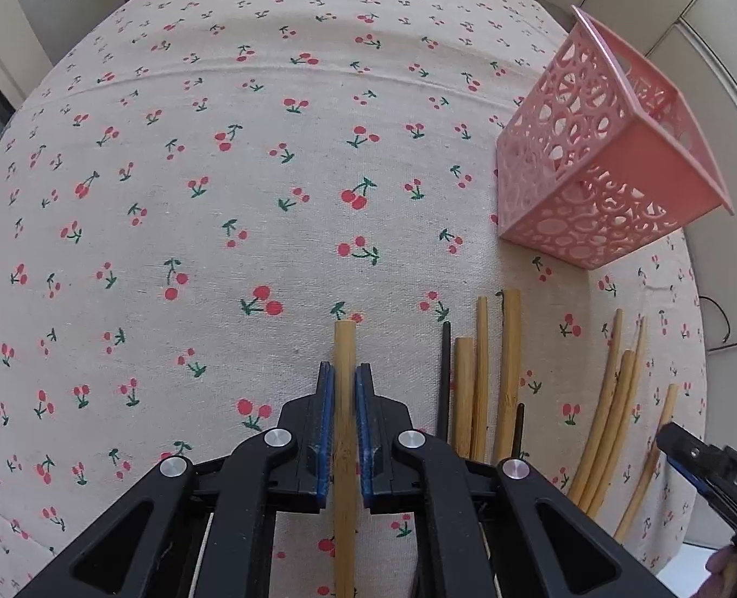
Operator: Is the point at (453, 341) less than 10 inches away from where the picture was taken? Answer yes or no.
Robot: yes
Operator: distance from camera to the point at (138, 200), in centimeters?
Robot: about 13.1 centimeters
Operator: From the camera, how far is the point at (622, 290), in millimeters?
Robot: about 168 millimeters
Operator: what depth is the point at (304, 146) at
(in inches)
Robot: about 6.0 inches
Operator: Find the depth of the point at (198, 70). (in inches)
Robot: about 6.1 inches
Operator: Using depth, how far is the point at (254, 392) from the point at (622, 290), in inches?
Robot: about 8.4 inches
